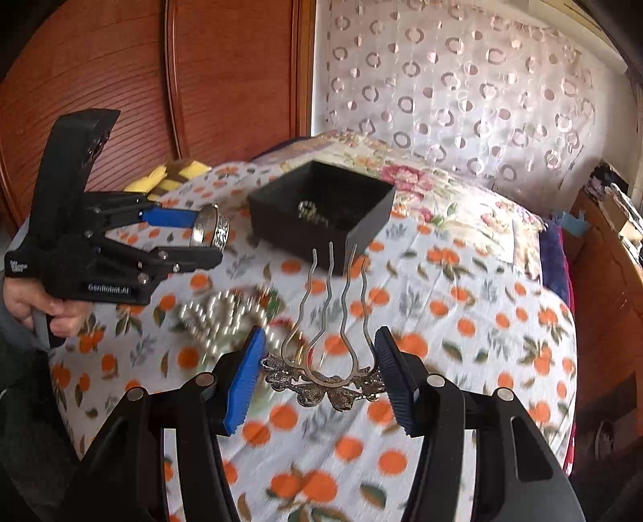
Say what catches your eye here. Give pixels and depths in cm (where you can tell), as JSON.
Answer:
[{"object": "box", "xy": [373, 223]}, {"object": "silver hair comb", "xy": [321, 385], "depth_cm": 10.6}]

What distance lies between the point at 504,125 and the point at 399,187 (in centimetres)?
129.3

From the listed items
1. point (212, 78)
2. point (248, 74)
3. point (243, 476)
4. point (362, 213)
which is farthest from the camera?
point (248, 74)

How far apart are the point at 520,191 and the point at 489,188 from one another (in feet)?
0.943

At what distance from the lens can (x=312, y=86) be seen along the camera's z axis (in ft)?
6.073

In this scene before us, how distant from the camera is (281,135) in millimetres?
1216

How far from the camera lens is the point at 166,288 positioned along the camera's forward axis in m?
0.234

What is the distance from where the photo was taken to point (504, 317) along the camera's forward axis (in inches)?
8.40

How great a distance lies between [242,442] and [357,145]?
140.1cm

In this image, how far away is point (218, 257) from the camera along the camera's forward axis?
17.2 cm

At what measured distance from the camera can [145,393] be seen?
0.204 ft

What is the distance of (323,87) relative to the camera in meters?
1.821

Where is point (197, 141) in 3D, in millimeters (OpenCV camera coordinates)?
(-497, -520, 808)

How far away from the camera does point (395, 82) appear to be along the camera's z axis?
4.895 feet

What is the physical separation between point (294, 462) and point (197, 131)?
1.062m

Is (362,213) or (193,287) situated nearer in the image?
(193,287)

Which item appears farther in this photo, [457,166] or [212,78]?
[457,166]

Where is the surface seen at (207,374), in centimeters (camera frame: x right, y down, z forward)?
(-4.0, 3.7, 7.6)
